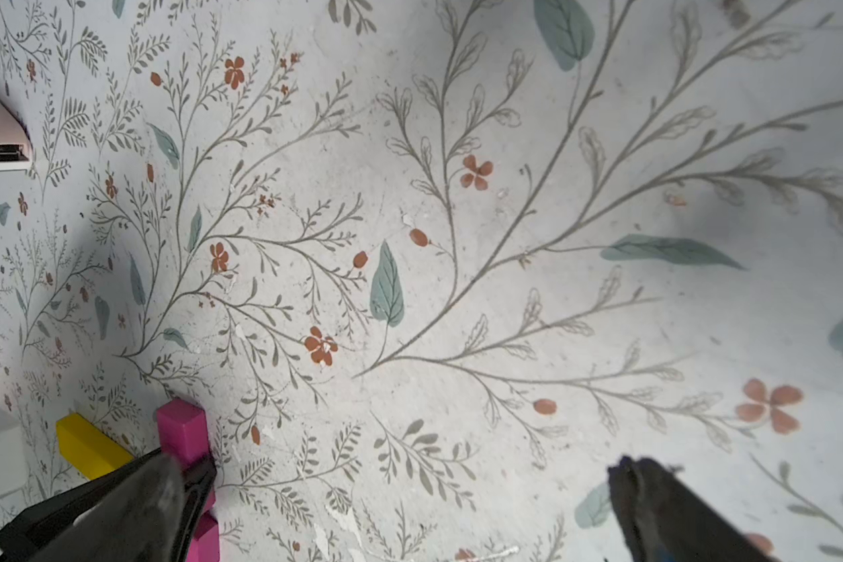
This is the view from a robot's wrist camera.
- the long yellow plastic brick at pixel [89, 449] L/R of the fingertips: left
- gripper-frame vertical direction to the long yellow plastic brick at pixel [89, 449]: down
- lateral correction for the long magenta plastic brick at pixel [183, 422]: left
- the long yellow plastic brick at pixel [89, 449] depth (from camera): 0.339 m
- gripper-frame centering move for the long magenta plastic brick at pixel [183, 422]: left by 0.134 m, down by 0.125 m
